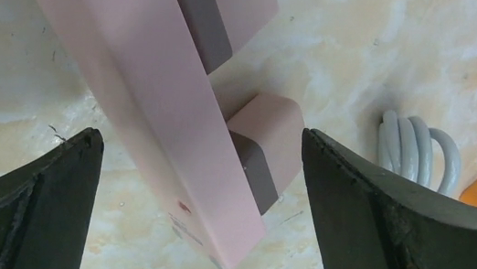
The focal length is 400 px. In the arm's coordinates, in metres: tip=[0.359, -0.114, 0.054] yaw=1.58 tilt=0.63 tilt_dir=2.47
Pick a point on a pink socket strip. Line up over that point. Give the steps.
Pink socket strip: at (122, 39)
Going straight down, the gripper lands at: (201, 136)
Offset right in the image ≈ -0.030 m
Offset up in the image ≈ 0.043 m
Image right, in the arm's axes = (cos(yaw), sin(yaw)) = (cos(1.58), sin(1.58)) = (-0.009, 1.000)
Image up, in the arm's axes = (-sin(yaw), cos(yaw)) = (-1.000, -0.009)
Move = offset right * image right + offset up * image up = -0.030 * (-0.009, 1.000) + 0.043 * (-1.000, -0.009) = (-0.043, -0.030) m
Target = tip + move = (0.359, -0.114) + (-0.043, -0.030) = (0.316, -0.144) m
Distance to move = sqrt((-0.043)^2 + (-0.030)^2) = 0.052 m
Lined up before moving (within 0.02 m)? 0.052 >= 0.02, so no
